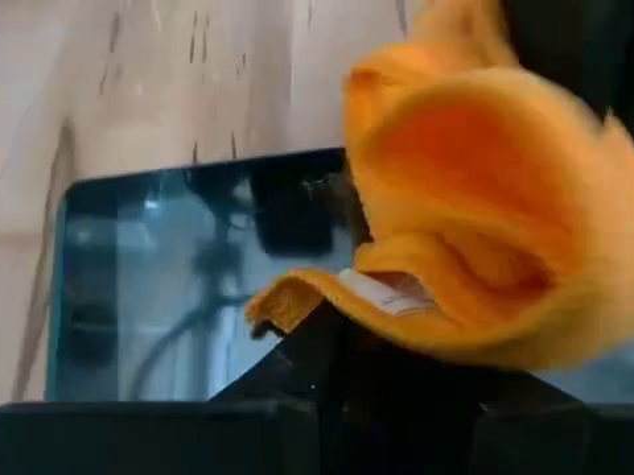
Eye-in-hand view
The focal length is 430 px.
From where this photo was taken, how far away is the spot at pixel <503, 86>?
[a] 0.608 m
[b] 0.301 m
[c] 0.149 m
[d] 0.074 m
d
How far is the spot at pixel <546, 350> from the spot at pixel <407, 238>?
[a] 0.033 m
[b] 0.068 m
a
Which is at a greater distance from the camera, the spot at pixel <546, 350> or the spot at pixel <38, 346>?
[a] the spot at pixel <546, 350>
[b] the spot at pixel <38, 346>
b
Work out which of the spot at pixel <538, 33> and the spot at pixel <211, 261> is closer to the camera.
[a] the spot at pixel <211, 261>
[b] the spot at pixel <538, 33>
b
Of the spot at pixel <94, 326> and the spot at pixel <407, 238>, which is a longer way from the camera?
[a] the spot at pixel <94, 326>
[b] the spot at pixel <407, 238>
a
